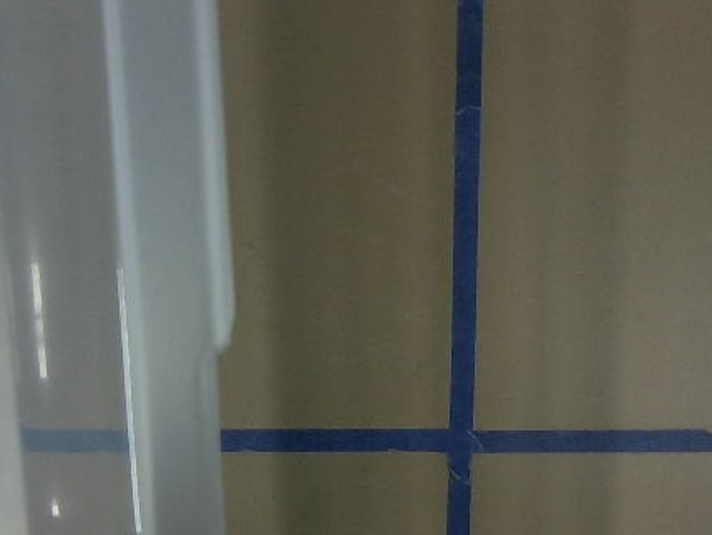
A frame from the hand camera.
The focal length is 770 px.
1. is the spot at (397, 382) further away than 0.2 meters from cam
yes
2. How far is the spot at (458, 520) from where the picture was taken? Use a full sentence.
The spot at (458, 520) sits 0.326 meters from the camera.
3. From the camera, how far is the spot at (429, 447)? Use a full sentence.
The camera depth at the spot at (429, 447) is 0.322 meters.
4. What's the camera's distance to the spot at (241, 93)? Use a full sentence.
Seen from the camera, the spot at (241, 93) lies at a depth of 0.302 meters.
